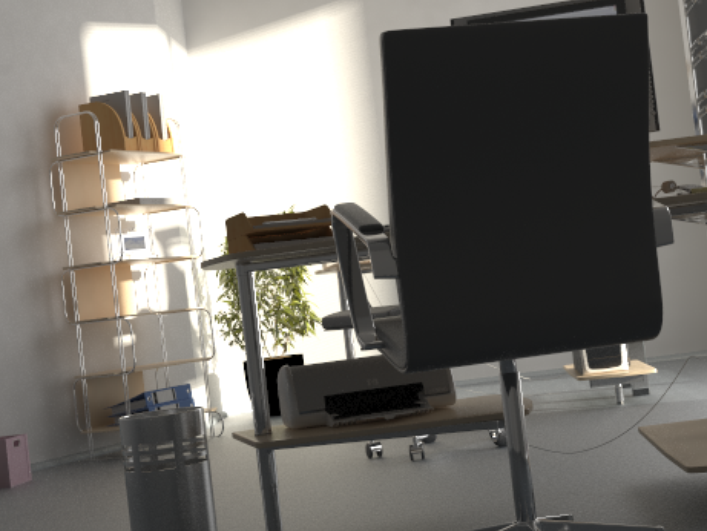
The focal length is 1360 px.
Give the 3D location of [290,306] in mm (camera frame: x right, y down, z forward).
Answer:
(-341, 223, 7579)

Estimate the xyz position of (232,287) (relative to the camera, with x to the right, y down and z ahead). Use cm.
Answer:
(-65, 12, 744)

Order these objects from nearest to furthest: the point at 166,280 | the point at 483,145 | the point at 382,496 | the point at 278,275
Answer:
the point at 483,145 → the point at 382,496 → the point at 166,280 → the point at 278,275

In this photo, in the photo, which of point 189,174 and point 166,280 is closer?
point 166,280

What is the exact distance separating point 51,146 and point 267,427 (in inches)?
135

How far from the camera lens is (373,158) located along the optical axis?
7.99 m

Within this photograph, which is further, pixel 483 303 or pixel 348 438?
pixel 348 438

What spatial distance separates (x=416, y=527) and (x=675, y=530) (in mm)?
740

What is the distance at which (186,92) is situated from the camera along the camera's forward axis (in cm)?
790

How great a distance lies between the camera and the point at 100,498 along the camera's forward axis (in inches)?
193

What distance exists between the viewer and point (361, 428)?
130 inches

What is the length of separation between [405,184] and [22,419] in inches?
165

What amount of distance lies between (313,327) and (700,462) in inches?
183

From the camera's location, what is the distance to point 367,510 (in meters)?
3.84

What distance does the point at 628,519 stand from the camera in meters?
3.17

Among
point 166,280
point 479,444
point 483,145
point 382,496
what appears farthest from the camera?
point 166,280

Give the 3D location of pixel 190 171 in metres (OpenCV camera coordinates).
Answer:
(-0.91, -0.53, 7.77)

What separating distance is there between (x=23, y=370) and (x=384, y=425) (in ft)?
10.9

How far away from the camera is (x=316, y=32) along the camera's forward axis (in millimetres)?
8023

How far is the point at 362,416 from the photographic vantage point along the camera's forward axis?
3502 millimetres

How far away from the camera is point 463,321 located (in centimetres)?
241

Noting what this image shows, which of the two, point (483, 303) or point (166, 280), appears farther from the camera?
point (166, 280)

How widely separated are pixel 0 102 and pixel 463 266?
4321mm
